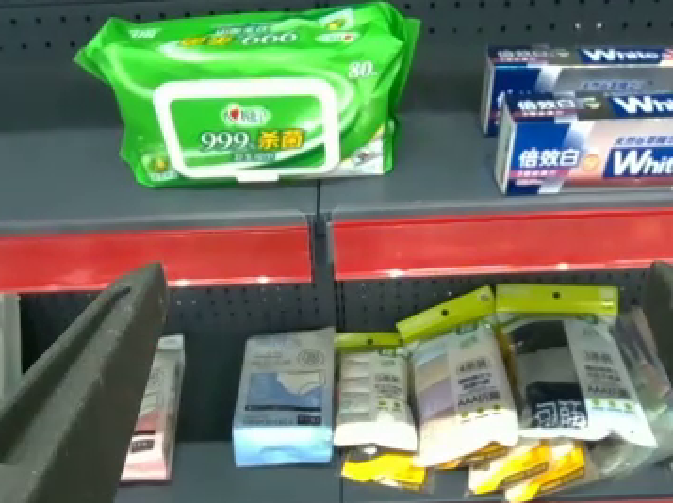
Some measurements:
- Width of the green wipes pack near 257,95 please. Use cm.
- 11.0 centimeters.
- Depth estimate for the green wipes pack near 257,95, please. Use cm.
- 38.9 centimeters.
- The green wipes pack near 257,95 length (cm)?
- 18.5 centimeters.
